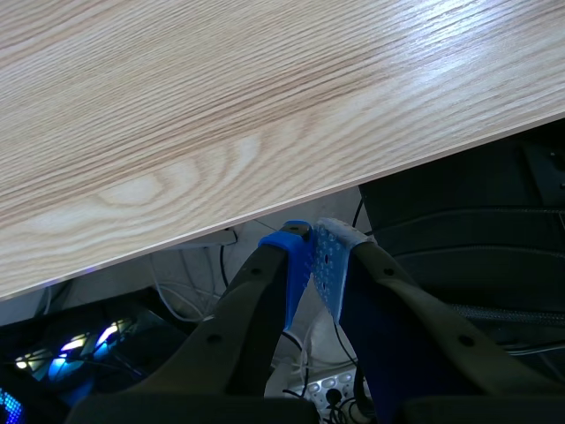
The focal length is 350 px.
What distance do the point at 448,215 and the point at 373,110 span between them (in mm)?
253

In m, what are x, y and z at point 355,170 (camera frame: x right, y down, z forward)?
(0.030, -0.020, 0.146)

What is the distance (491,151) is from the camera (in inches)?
13.72

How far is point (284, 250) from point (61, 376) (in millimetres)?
945

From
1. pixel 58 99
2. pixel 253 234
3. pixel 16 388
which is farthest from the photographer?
pixel 253 234

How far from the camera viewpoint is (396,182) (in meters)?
0.37

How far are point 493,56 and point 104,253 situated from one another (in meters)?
0.19

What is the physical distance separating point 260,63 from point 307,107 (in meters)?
0.03

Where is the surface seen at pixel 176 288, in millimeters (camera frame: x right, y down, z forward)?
(-323, 206, 1029)

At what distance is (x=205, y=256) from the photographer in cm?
101.0

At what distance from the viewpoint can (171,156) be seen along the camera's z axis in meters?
0.17

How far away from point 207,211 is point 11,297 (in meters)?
0.13

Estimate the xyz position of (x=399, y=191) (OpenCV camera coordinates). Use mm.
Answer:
(122, -30, 370)

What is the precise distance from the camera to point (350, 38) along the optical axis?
14.8 cm

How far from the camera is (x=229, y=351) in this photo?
2.50 inches

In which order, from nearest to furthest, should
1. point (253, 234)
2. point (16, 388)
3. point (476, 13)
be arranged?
point (476, 13), point (16, 388), point (253, 234)

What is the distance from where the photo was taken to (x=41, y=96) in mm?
184

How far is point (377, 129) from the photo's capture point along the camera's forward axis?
14.5 centimetres

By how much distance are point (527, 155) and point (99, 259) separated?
37.8 centimetres

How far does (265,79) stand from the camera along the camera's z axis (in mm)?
156

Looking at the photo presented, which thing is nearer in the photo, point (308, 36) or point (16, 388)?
point (308, 36)

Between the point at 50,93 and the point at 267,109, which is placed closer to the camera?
the point at 267,109

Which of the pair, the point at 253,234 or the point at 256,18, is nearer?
the point at 256,18
